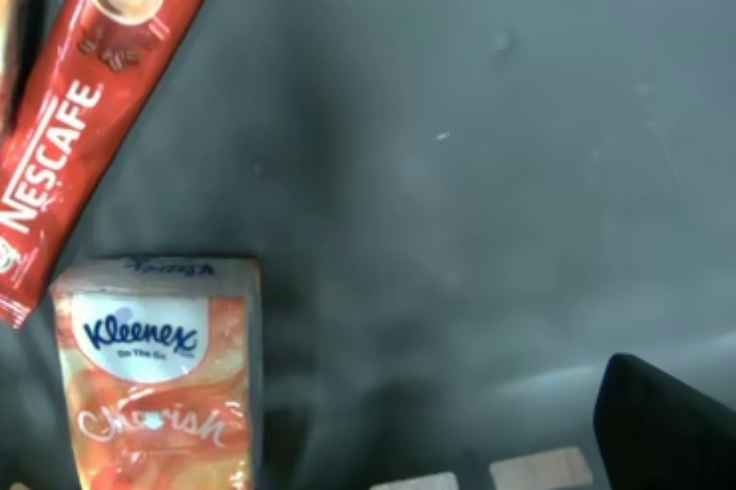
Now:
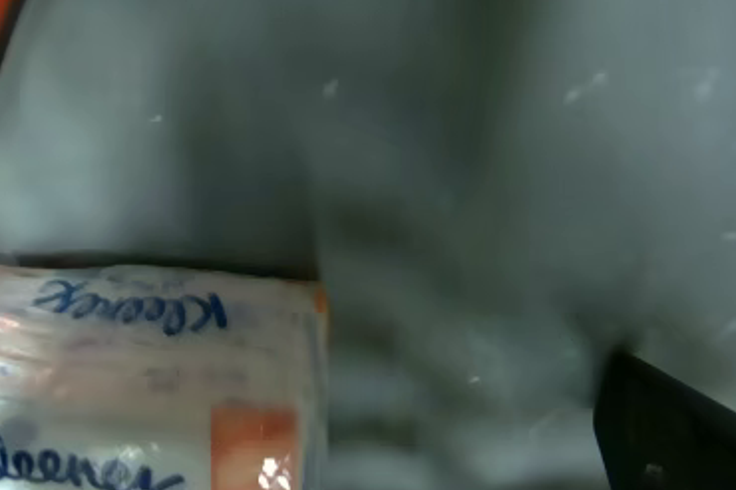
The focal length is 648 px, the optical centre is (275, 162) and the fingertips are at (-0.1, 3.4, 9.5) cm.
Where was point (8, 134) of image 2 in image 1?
[112, 194]
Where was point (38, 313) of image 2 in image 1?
[126, 271]
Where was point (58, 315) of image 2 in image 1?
[136, 271]
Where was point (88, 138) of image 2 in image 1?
[150, 196]
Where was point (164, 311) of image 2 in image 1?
[184, 269]
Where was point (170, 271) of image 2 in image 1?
[185, 257]
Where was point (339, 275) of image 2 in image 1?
[269, 263]
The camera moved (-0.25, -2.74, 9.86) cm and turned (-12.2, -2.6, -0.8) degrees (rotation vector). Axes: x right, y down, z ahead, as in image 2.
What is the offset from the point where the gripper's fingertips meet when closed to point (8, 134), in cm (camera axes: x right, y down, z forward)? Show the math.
Match in image 1: (112, 194)
Lens distortion: small
With the camera's turn undone = (112, 194) rotated by (12.2, 2.6, 0.8) degrees = (142, 53)
Shift in x = 142 - 8 = 134 px
Pixels from centre = 142 - 275 = -133 px
Depth = (focal length * move right - pixels from centre * move ahead) / shift = (648 * (-0.25) - (-133) * 9.86) / 134 = (-162 - (-1311.38)) / 134 = 1149.38 / 134 = 8.6 cm
Right of the camera = (x - centre x) * depth / focal length = (8 - 275) * 8.6 / 648 = -3.5 cm
Down from the camera = (y - centre y) * depth / focal length = (134 - 162) * 8.6 / 648 = -0.4 cm
From the fingertips = (right, down, depth) - fingertips = (-3.5, -0.4, 8.6) - (-0.1, 3.4, 9.5) = (-3.4, -3.8, -0.9) cm
Is that point where the fingertips would close? no
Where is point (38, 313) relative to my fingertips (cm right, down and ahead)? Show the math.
Match in image 1: (126, 271)
Lens distortion: small
With the camera's turn undone = (126, 271) rotated by (12.2, 2.6, 0.8) degrees = (158, 130)
Shift in y = 130 - 313 = -183 px
Pixels from centre = 130 - 162 = -32 px
Depth = (focal length * move down - pixels from centre * move ahead) / shift = (648 * (-2.74) - (-32) * 9.86) / (-183) = (-1775.52 - (-315.52)) / (-183) = -1460 / (-183) = 8.0 cm
Right of the camera = (x - centre x) * depth / focal length = (38 - 275) * 8.0 / 648 = -2.9 cm
Down from the camera = (y - centre y) * depth / focal length = (313 - 162) * 8.0 / 648 = 1.9 cm
From the fingertips = (right, down, depth) - fingertips = (-2.9, 1.9, 8.0) - (-0.1, 3.4, 9.5) = (-2.8, -1.5, -1.5) cm
Is that point where the fingertips would close? no
